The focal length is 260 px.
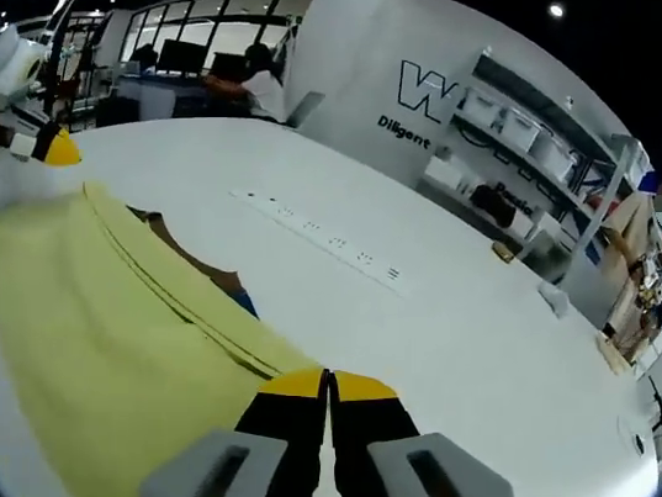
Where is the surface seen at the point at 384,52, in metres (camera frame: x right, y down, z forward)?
(0.522, -1.857, 1.922)

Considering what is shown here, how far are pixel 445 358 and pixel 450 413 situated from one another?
0.067 m

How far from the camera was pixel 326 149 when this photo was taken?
0.847 m

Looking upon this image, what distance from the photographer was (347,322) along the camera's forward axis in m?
0.231

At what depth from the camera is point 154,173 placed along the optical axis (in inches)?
12.36

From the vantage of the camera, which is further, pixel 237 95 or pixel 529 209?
pixel 529 209

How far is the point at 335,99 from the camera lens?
2242 mm

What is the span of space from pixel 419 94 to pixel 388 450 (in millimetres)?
2592

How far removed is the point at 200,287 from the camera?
0.598 ft

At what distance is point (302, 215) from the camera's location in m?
0.373

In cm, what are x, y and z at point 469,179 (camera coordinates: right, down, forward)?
(101.5, -50.6, 167.7)

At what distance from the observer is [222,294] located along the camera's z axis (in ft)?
0.606

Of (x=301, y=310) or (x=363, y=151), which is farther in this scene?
(x=363, y=151)

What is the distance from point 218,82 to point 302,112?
0.743 meters

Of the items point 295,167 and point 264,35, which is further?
point 264,35

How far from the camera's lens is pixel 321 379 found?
95 mm

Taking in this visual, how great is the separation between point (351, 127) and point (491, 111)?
1.339m
